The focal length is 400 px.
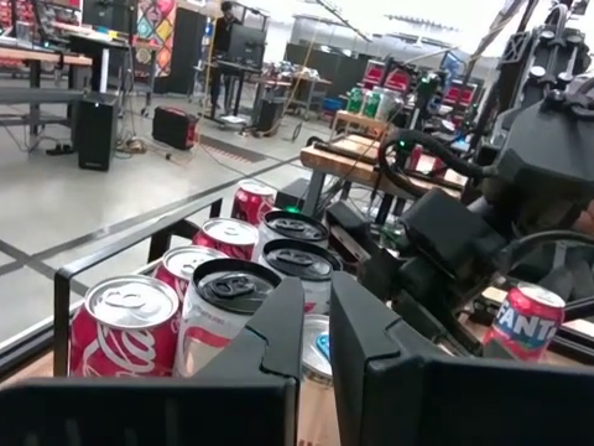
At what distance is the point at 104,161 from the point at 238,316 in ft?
11.975

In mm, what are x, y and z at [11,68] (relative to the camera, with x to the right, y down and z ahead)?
(-2774, -1502, 3669)

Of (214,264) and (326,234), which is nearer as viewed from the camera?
(214,264)

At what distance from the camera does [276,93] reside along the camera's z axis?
5.670 metres

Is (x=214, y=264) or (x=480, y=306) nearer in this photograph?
(x=214, y=264)

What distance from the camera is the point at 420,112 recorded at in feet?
6.067

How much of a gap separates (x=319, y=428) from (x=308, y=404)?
0.017 meters

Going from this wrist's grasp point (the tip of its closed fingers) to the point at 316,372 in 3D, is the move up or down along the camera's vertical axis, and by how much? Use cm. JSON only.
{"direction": "down", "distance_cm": 5.7}

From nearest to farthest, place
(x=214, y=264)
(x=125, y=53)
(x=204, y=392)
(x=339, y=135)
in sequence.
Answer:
(x=204, y=392)
(x=214, y=264)
(x=339, y=135)
(x=125, y=53)

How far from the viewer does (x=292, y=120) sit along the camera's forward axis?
19.805ft

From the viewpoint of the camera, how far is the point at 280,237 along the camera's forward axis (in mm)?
300

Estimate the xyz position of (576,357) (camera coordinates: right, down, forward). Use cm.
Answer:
(43.8, 21.2, 65.8)

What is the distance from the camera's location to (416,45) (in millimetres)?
4941

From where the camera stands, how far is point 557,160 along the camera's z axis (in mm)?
249

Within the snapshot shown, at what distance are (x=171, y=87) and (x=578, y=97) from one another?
591.4cm

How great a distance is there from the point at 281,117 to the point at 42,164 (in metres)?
3.337

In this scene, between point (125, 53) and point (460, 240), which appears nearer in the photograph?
point (460, 240)

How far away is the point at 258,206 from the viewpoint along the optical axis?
633 mm

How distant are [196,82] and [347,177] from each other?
458.0cm

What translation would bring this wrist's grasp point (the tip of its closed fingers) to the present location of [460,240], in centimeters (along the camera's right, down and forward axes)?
(9.7, -0.9, 13.9)

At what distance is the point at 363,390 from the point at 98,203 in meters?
3.090

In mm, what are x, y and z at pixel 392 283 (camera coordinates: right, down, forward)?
(68, 43, 291)

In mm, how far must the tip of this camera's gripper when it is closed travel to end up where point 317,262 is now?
161

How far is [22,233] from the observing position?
7.138 feet

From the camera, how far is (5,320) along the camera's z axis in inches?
61.27

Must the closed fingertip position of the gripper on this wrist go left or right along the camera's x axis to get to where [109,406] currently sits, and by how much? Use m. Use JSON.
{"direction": "left", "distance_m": 0.018}

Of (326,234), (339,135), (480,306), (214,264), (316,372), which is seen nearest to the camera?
(316,372)
